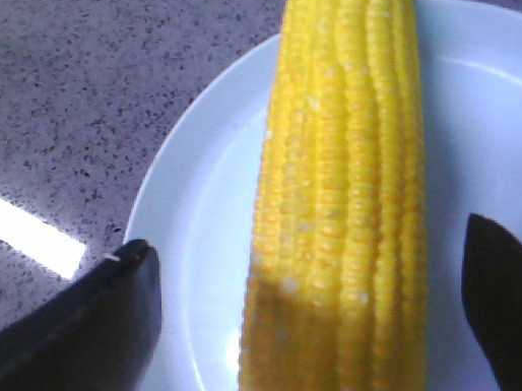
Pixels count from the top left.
> Where does the plate at pixel (x=511, y=107) sit laterally compared with the fingertips? [cm]
6.6 right
> Are the gripper and the corn at pixel (x=338, y=158) aligned to within 1 cm? Write 1 for yes and 0 for no.
0
> The plate at pixel (x=511, y=107): still ahead of the fingertips after they advance 2.7 cm in the direction they face? Write 1 for yes and 0 for no.
1
> What advance is still needed to bring the fingertips level with the corn at pixel (x=338, y=158)? [cm] Just the number.
2.1
